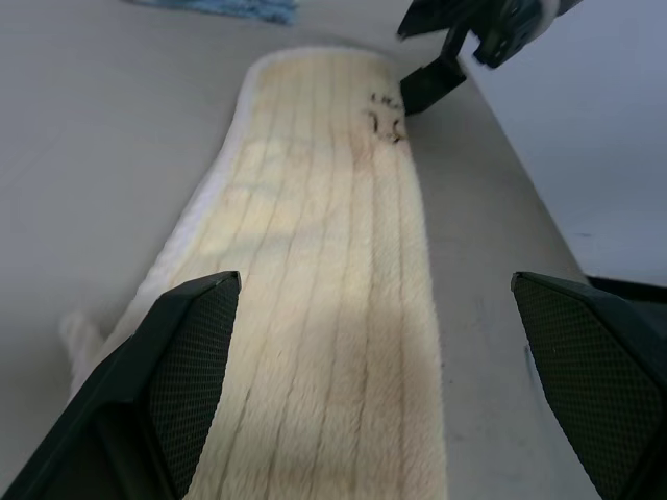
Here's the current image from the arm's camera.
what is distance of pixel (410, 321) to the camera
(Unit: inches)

7.2 inches or so.

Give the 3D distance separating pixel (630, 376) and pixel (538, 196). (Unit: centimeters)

Around 25.2 centimeters.

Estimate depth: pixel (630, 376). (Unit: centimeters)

I'd estimate 6.2 centimeters.

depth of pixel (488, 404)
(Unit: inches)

I'd estimate 6.9 inches.

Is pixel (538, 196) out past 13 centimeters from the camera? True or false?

True.

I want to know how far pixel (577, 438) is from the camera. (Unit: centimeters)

Estimated at 7.5 centimeters.

